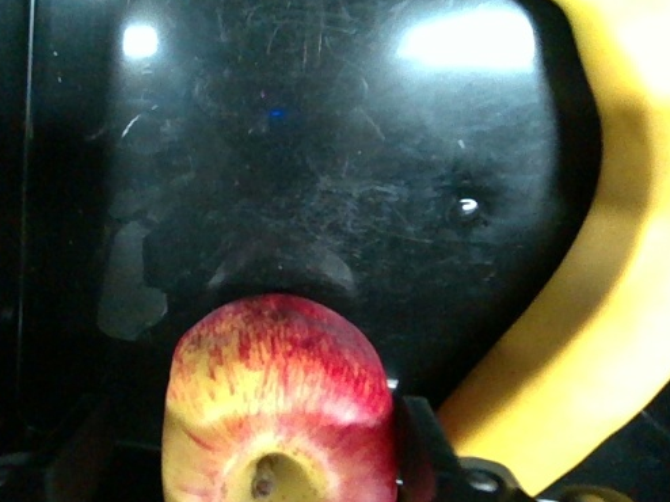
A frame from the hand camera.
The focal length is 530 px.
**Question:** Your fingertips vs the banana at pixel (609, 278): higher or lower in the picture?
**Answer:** Lower.

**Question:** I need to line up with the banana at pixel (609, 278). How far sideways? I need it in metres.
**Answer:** 0.10 m to the right.

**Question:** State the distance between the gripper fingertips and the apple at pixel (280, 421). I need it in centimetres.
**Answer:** Around 5 cm.

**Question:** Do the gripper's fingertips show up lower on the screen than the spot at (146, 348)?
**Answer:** Yes.

